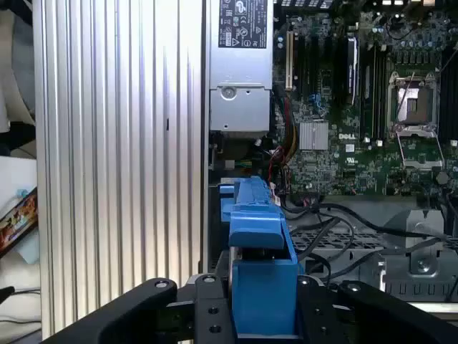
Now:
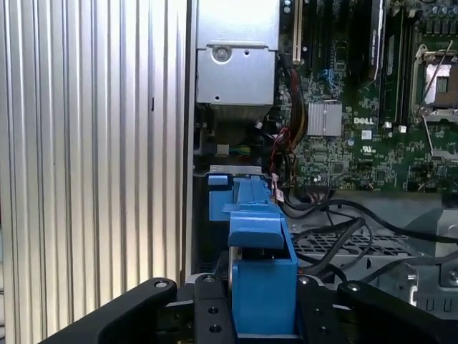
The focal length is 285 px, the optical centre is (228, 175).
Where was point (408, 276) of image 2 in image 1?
[379, 263]
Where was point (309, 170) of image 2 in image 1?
[302, 178]
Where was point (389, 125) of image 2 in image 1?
[368, 140]
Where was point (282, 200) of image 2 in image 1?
[279, 204]
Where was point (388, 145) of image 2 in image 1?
[368, 156]
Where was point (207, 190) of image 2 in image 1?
[219, 198]
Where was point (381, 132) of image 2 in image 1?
[362, 145]
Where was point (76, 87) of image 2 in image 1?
[103, 111]
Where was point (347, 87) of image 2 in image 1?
[332, 108]
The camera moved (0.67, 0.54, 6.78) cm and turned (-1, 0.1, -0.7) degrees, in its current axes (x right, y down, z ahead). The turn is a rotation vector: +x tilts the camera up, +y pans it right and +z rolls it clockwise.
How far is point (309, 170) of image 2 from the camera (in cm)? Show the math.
In image 1: (302, 178)
Lens distortion: small
Without the rotation = (302, 178) rotated by (1, -0.1, 0.7) degrees = (301, 174)
Parallax in x = 301 - 309 = -8 px, too small to triangulate
Estimated depth ~ 37.6 cm
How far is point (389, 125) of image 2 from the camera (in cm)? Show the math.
In image 1: (368, 140)
Lens distortion: small
Without the rotation = (368, 140) rotated by (1, -0.1, 0.7) degrees = (368, 137)
Parallax in x = 368 - 389 = -21 px
Pixels from centre = 368 - 228 = 140 px
Depth = (focal length * move right - pixels from centre * move ahead) / parallax = (285 * 0.67 - 140 * 6.78) / (-21) = (190.95 - 949.2) / (-21) = -758.25 / (-21) = 36.1 cm
